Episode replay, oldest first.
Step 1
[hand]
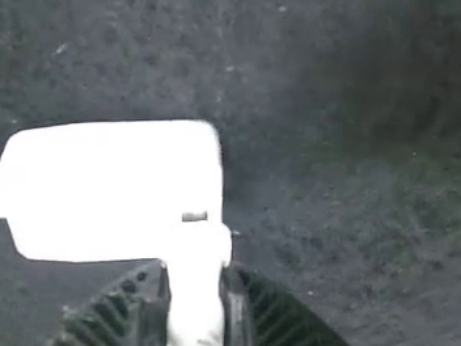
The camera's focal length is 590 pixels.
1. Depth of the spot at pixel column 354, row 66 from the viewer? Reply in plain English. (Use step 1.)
Looking through the camera, the spot at pixel column 354, row 66 is about 12.9 cm away.
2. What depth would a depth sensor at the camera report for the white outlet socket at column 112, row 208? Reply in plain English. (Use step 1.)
The white outlet socket at column 112, row 208 lies at roughly 13.6 cm from the camera.
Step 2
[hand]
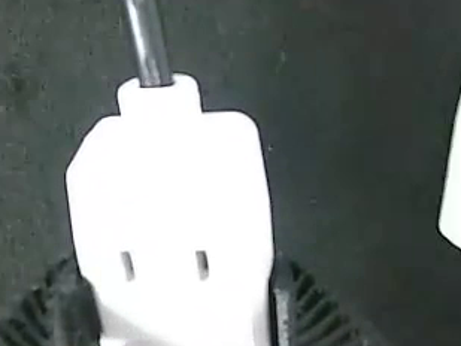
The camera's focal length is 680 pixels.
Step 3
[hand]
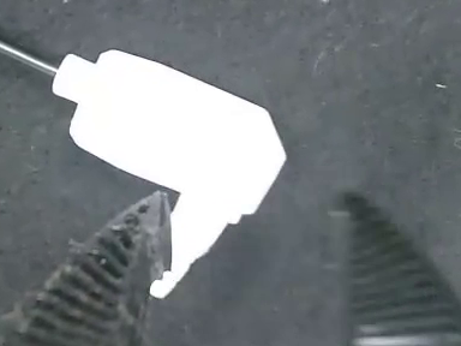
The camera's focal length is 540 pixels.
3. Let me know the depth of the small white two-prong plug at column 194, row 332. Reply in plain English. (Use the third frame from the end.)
From where the picture was taken, the small white two-prong plug at column 194, row 332 is about 11.9 cm away.
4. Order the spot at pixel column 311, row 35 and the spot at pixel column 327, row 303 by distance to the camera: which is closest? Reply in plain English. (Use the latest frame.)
Checking the spot at pixel column 311, row 35 against the spot at pixel column 327, row 303, the one with less depth is the spot at pixel column 311, row 35.
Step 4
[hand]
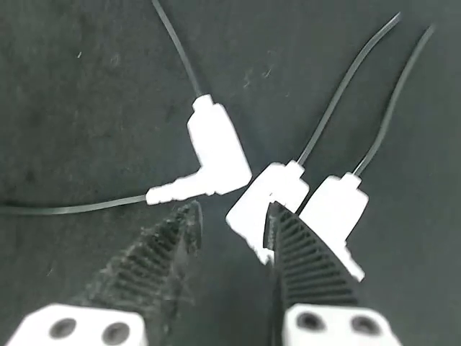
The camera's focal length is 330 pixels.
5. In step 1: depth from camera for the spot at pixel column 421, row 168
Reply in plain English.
The spot at pixel column 421, row 168 lies at roughly 14.6 cm from the camera.
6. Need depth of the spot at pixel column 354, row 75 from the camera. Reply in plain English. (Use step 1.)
Measured from the camera, the spot at pixel column 354, row 75 is 13.0 cm away.
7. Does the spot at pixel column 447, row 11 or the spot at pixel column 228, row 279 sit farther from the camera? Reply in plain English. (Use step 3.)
Between the spot at pixel column 447, row 11 and the spot at pixel column 228, row 279, the object deeper in the scene is the spot at pixel column 228, row 279.
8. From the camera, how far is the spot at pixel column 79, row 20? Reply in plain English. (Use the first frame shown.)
The spot at pixel column 79, row 20 is at a depth of 12.4 cm.
